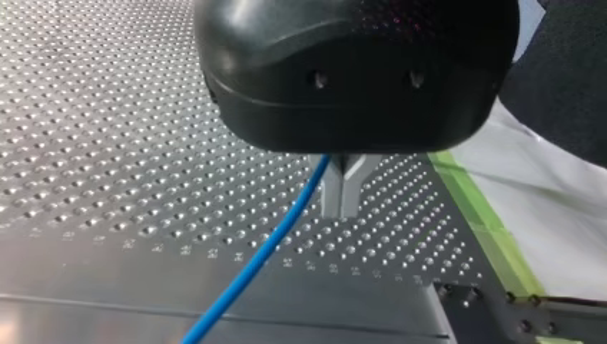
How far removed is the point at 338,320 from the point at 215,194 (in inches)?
6.06

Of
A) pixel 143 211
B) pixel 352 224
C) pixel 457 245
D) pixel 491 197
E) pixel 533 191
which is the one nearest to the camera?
pixel 143 211

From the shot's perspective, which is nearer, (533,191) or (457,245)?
(457,245)

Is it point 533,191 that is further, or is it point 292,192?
point 533,191

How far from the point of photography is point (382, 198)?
1.527 feet

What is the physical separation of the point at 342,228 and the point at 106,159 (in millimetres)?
217

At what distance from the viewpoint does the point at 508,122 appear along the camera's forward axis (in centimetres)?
86.9

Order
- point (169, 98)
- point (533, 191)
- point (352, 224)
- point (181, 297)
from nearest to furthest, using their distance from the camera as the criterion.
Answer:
point (181, 297) < point (352, 224) < point (169, 98) < point (533, 191)

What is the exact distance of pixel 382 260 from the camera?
0.388 m

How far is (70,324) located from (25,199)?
0.376 ft

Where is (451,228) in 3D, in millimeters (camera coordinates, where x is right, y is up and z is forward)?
(152, -45, 461)

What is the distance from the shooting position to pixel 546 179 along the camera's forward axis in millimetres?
666

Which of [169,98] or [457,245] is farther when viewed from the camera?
[169,98]

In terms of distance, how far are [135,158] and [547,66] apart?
2.698 ft

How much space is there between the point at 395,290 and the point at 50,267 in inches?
10.03

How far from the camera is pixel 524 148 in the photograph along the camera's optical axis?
770mm

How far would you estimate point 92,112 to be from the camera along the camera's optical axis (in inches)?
16.67

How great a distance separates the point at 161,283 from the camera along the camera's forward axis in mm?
298

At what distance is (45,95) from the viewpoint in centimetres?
42.2

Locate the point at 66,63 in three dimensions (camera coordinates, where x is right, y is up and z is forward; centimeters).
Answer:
(-26.4, 13.3, 47.7)

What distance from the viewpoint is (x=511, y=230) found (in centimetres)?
49.9

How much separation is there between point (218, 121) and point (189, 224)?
0.168 meters

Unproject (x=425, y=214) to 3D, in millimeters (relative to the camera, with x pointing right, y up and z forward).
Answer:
(126, -31, 467)
